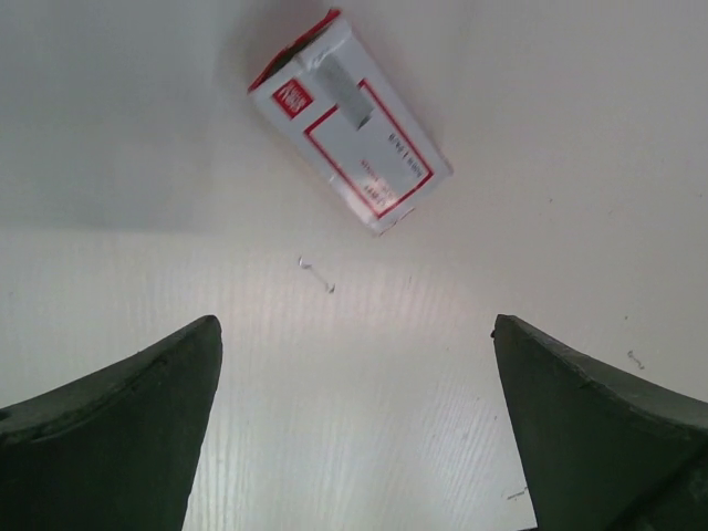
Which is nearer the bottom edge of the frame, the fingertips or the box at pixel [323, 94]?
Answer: The fingertips
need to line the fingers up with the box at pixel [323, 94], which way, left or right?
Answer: Left
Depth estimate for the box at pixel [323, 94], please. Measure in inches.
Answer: 6 inches
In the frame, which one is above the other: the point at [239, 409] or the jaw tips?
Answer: The jaw tips
